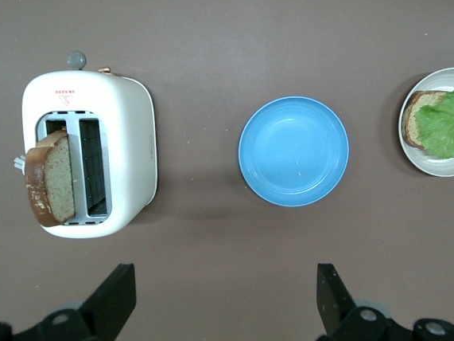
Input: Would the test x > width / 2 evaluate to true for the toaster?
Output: no
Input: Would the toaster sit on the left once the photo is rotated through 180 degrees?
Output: no
